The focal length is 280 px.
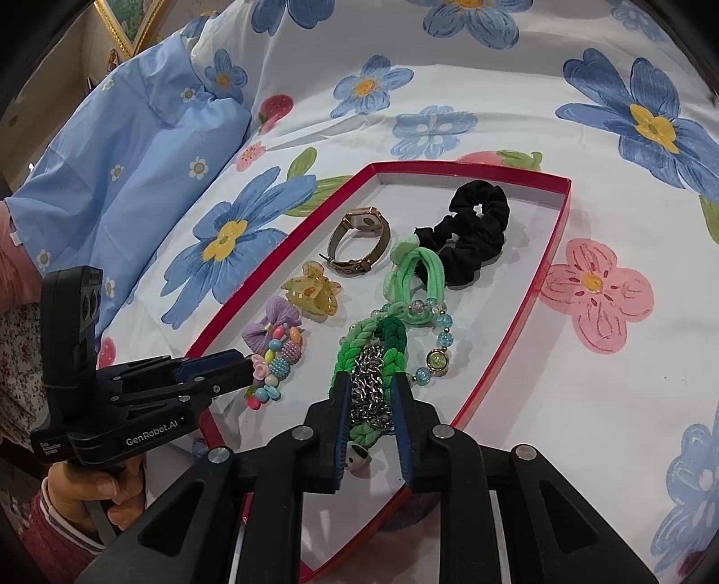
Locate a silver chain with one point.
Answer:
(371, 391)

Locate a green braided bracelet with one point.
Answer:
(391, 337)

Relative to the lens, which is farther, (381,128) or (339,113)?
(339,113)

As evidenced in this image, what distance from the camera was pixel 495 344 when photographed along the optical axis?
0.442 ft

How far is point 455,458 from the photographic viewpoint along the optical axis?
0.065 m

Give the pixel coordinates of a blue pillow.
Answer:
(113,180)

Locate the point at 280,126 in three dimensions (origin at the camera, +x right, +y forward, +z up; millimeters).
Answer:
(-167, 439, 357)

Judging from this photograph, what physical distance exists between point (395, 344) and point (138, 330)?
396mm

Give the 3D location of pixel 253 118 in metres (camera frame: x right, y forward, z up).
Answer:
(-0.263, 0.496, 0.444)

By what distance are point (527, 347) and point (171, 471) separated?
9.43 inches

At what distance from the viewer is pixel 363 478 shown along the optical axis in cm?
12.0

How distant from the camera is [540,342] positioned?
12.4 cm

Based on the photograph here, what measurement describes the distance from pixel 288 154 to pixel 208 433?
1.371 feet

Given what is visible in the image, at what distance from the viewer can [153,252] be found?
1.455ft

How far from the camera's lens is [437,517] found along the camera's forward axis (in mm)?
95

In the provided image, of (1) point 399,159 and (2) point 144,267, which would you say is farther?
(2) point 144,267

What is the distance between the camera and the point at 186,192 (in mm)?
454

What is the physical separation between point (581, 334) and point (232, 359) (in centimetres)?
22.4

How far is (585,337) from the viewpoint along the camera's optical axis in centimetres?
11.3
